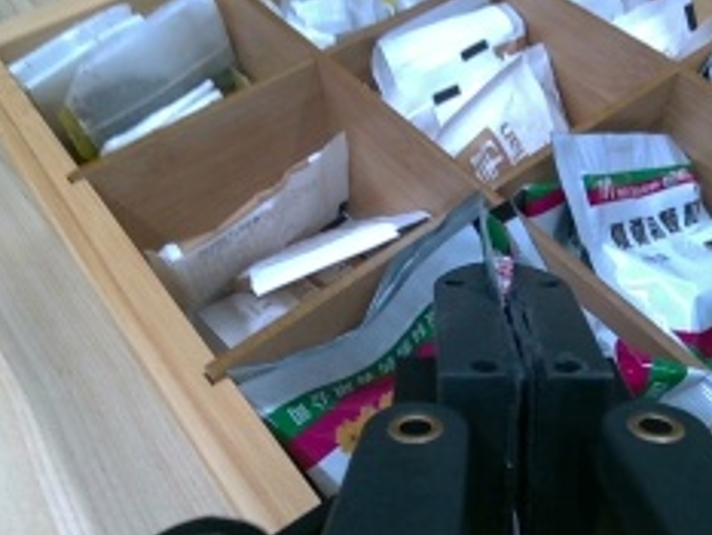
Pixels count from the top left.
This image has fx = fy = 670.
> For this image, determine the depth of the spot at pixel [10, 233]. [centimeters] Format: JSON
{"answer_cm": 26.6}
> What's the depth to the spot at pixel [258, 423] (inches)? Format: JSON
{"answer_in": 4.9}
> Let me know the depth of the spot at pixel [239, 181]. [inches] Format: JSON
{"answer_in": 7.7}
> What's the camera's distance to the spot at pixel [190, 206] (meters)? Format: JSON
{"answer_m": 0.191}
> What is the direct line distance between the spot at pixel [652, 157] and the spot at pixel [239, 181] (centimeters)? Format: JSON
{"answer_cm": 11.5}
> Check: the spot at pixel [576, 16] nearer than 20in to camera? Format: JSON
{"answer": true}
